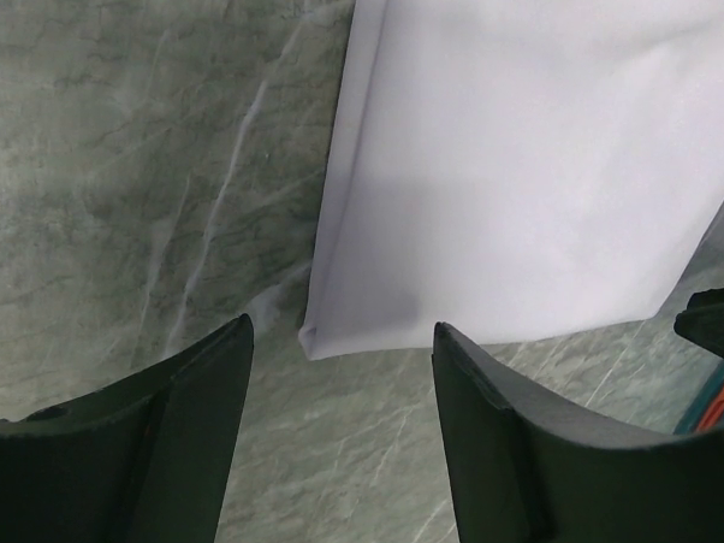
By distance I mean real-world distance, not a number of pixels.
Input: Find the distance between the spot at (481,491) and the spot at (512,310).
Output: Close to 124 millimeters.
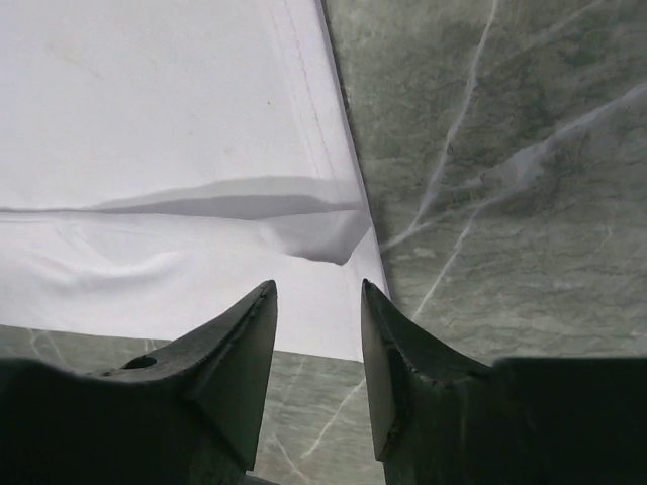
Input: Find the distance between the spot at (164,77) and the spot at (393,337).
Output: Close to 131 millimeters.
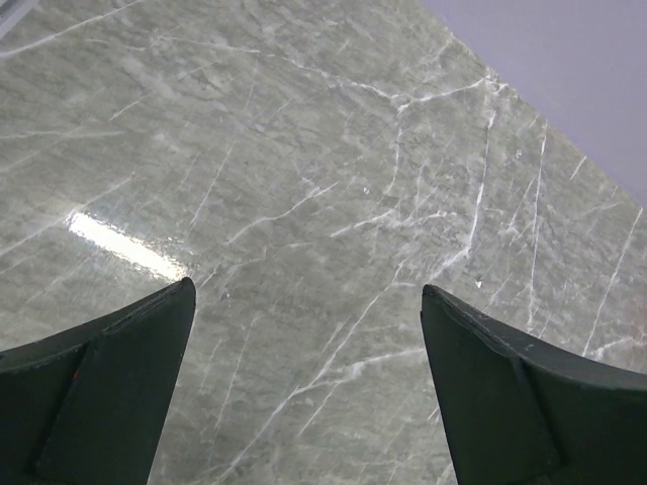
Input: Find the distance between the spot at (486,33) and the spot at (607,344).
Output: Close to 450 millimeters.
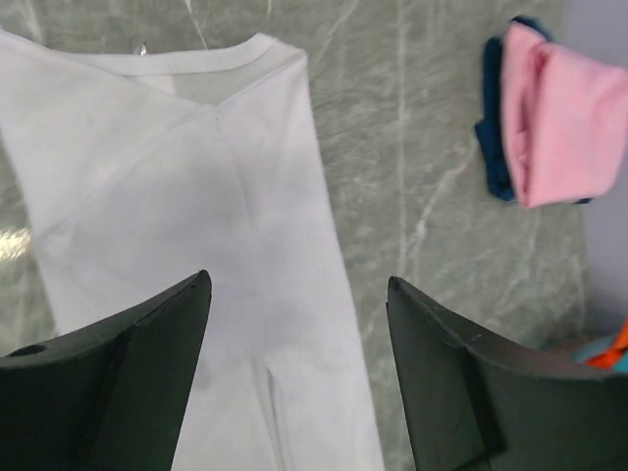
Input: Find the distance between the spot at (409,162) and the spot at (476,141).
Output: Close to 118 millimeters.
